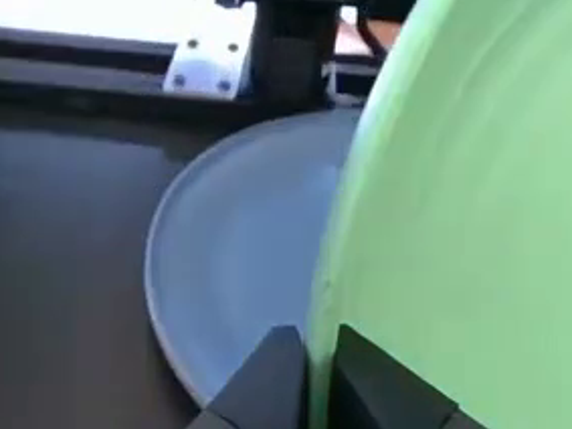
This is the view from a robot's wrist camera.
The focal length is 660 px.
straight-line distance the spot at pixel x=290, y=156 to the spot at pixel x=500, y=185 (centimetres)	27.2
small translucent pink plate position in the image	no small translucent pink plate in this image
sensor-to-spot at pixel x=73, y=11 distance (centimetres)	51.4
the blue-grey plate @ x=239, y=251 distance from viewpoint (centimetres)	34.5
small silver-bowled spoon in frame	no
